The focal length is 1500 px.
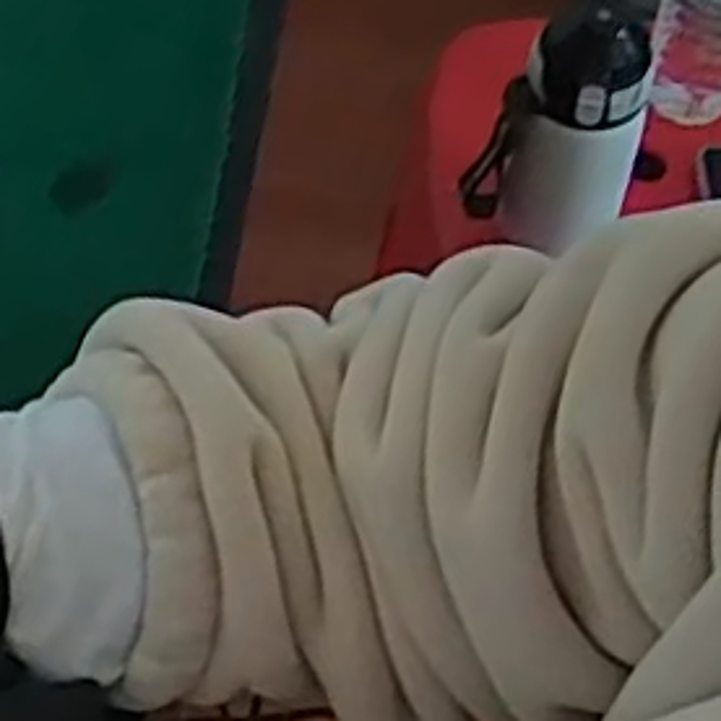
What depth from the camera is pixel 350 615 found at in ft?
1.382

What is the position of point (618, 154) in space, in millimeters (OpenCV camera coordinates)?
(145, -116, 849)

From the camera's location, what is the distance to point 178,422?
0.407m

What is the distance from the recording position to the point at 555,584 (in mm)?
374

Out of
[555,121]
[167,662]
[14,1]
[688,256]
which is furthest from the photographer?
[14,1]

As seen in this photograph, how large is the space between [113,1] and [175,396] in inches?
21.73

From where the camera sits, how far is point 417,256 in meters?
1.107

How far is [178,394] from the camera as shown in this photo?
0.410 m

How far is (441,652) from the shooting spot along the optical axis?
1.337ft

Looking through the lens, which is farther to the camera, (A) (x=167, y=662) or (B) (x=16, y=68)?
(B) (x=16, y=68)

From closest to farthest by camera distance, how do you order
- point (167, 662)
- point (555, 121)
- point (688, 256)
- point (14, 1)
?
point (688, 256) < point (167, 662) < point (555, 121) < point (14, 1)

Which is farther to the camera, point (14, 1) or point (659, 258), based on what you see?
point (14, 1)

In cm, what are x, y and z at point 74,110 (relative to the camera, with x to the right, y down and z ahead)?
(-19.2, -16.7, 100.2)

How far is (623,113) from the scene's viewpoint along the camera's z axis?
2.704ft

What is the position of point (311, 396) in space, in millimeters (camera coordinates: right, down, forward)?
(-14, 10, 419)

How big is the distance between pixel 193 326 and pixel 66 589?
0.080 metres

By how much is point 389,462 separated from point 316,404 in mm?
42

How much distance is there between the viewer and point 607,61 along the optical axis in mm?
810

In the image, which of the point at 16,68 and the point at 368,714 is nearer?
the point at 368,714

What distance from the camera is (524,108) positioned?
2.830ft

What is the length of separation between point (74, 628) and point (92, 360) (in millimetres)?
80

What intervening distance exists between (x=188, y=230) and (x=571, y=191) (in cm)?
36.5

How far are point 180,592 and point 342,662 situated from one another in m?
0.054
